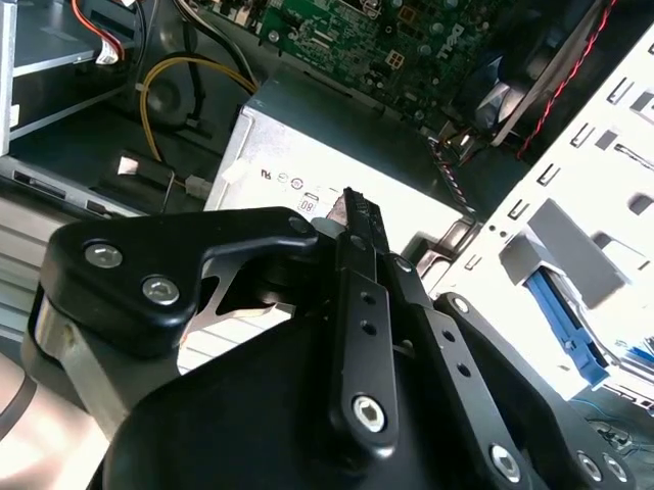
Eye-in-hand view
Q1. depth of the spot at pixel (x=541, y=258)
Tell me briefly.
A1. Looks like 14.6 inches.

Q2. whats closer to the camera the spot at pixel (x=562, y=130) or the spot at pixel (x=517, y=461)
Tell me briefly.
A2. It looks like the spot at pixel (x=517, y=461) is nearer.

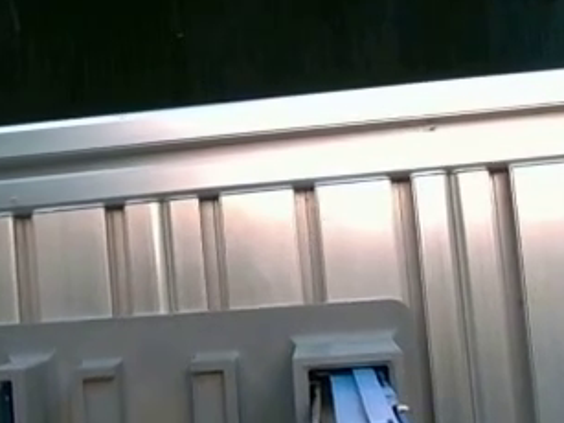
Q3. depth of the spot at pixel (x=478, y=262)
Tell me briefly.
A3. Looks like 11.5 inches.

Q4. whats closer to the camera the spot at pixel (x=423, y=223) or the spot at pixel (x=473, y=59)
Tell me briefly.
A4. It looks like the spot at pixel (x=423, y=223) is nearer.

